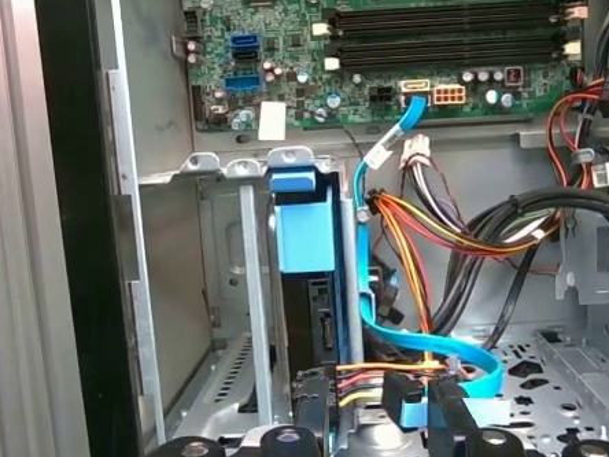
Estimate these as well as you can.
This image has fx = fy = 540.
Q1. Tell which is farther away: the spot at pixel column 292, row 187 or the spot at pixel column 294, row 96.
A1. The spot at pixel column 294, row 96

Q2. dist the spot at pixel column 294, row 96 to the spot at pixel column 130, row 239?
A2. 170 mm

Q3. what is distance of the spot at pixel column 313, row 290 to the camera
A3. 219 mm

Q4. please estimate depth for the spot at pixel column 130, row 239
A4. 206 mm

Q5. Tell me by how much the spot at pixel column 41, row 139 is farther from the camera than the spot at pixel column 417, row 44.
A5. 54 mm

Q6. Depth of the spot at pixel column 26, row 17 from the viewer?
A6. 366 mm

